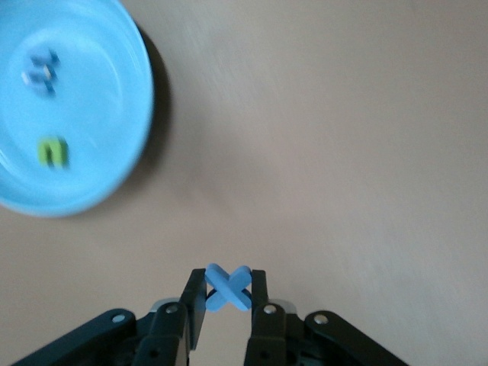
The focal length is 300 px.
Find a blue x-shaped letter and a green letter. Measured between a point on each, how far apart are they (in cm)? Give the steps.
Blue x-shaped letter: at (228, 287), depth ~ 14.5 cm
Green letter: at (52, 152), depth ~ 26.0 cm
Gap in the image plane ~ 18.1 cm
Depth gap = 26.0 - 14.5 = 11.5 cm
Total distance = sqrt(gap in the image plane**2 + depth gap**2) = sqrt(18.1**2 + 11.5**2) = 21.4 cm
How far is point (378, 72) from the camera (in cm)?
23.0
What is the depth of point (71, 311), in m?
0.282
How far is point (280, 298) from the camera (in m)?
0.255
